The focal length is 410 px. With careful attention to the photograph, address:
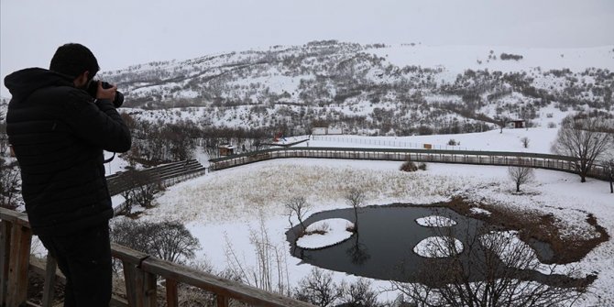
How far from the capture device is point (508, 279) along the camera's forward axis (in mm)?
9477

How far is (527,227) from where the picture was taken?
850 inches

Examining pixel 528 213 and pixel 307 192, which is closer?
pixel 528 213

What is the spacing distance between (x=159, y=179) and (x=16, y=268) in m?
36.7

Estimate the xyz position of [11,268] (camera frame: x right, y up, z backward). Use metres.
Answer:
(-2.70, -1.05, -3.70)

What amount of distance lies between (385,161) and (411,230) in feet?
61.1

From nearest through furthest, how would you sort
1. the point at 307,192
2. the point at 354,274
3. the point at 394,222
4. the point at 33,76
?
the point at 33,76
the point at 354,274
the point at 394,222
the point at 307,192

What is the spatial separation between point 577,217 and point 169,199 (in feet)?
95.4

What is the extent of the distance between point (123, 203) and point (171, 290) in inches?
1272

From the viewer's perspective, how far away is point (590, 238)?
836 inches

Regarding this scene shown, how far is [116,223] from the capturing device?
76.6ft

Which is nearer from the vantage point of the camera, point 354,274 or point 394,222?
point 354,274

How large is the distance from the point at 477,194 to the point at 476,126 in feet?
145

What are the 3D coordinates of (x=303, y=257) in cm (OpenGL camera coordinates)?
(-17, -541, -2102)

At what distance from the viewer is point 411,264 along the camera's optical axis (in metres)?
19.0

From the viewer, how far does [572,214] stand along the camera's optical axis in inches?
979

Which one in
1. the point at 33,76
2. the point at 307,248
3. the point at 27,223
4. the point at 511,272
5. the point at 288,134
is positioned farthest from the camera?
the point at 288,134

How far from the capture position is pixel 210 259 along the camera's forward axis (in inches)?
799

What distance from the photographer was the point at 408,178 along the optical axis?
3588cm

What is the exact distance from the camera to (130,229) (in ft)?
66.4

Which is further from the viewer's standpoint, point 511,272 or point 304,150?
point 304,150

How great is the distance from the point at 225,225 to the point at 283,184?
10.0m

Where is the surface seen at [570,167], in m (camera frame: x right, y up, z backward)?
(22.34, -1.17, -34.41)
